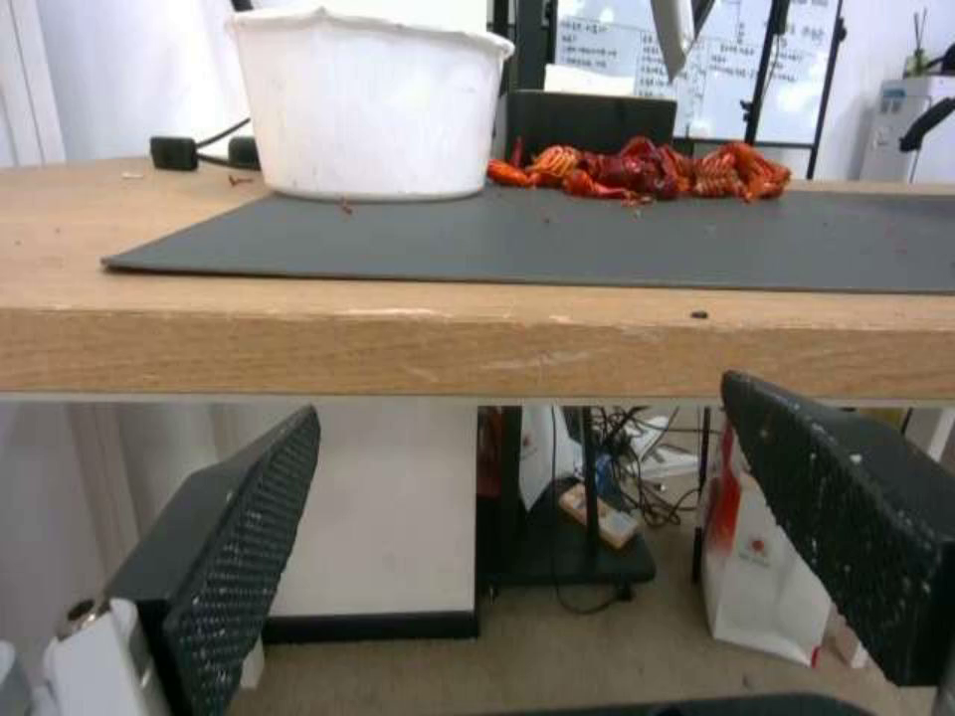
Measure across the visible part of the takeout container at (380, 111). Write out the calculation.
Actual size ≈ 18.3 cm
Edge pixels: (247, 91), (492, 129)
Size in the image = sqrt((492 - 247)^2 + (129 - 91)^2) = 248 px
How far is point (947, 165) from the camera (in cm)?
268.8
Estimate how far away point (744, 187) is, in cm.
47.9
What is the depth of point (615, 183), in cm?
43.5
